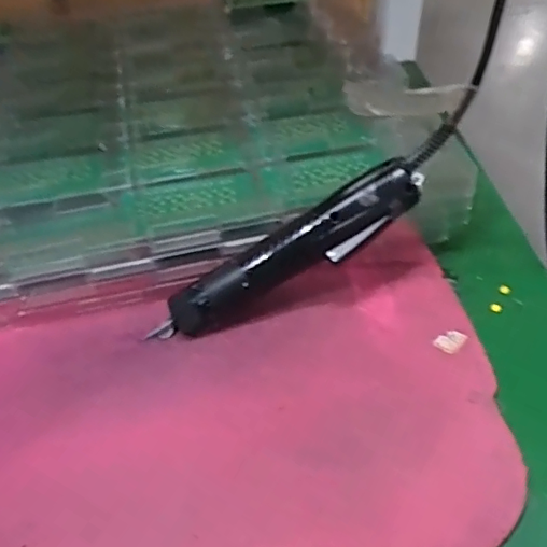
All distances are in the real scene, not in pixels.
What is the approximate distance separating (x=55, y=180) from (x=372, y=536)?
0.37 m

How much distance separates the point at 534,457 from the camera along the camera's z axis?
0.38m

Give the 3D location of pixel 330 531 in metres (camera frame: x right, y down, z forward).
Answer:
(0.033, 0.149, 0.355)

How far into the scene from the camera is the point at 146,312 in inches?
18.07

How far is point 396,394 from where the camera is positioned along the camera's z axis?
411mm

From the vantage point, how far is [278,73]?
0.60 meters

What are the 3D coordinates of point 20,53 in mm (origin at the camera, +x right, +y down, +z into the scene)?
(-288, -251, 691)

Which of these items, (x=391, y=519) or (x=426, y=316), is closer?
(x=391, y=519)

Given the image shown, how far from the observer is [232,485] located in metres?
0.38

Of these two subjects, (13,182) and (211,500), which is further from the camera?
(13,182)

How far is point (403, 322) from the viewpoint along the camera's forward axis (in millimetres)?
445

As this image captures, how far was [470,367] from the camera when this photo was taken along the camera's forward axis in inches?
16.52

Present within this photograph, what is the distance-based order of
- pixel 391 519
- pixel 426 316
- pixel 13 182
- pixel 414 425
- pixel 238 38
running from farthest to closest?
1. pixel 238 38
2. pixel 13 182
3. pixel 426 316
4. pixel 414 425
5. pixel 391 519

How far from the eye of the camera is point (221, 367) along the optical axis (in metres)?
0.43

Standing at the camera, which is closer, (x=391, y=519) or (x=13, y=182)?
(x=391, y=519)

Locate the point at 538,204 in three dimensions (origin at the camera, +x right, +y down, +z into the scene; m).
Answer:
(0.946, -0.247, 2.138)

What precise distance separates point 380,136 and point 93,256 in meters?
0.26

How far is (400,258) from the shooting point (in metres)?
0.48

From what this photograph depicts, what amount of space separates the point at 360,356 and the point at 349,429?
55mm

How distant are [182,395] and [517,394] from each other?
22.5 centimetres

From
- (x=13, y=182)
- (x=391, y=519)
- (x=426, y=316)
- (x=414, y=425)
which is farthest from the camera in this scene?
(x=13, y=182)

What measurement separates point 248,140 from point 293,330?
0.18 meters

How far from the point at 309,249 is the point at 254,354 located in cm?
8.5
